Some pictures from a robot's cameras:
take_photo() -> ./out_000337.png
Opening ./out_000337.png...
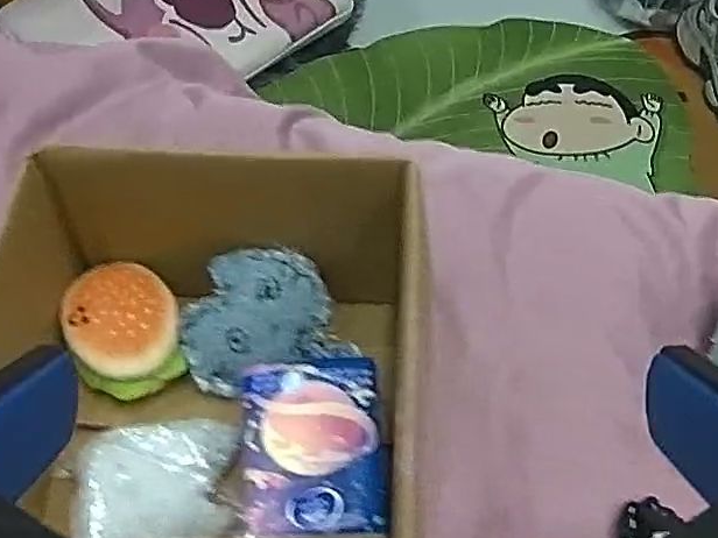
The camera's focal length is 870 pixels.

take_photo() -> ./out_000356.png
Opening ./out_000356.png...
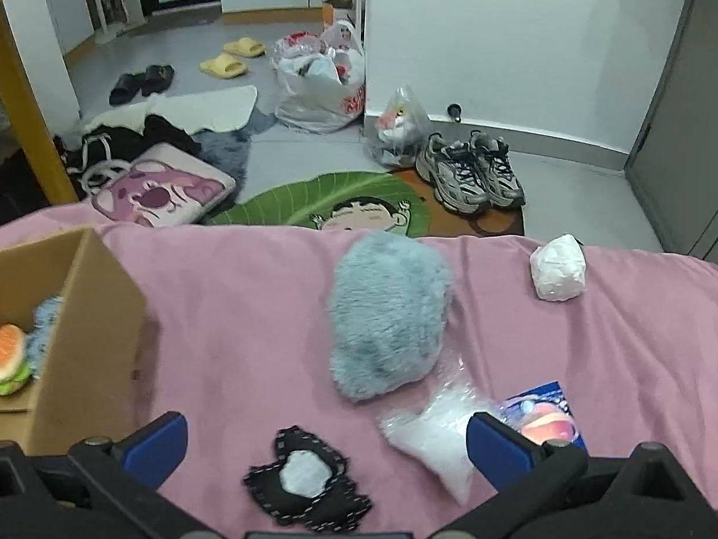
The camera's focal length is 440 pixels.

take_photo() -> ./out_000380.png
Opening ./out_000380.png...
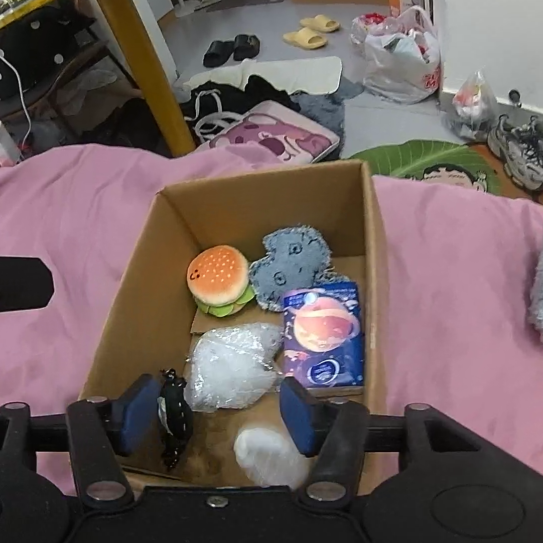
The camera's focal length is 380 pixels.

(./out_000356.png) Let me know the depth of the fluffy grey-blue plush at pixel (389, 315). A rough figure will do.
9 in
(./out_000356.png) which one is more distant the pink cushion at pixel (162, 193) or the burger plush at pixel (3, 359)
the pink cushion
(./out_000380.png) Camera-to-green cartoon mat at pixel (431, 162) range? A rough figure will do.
35 in
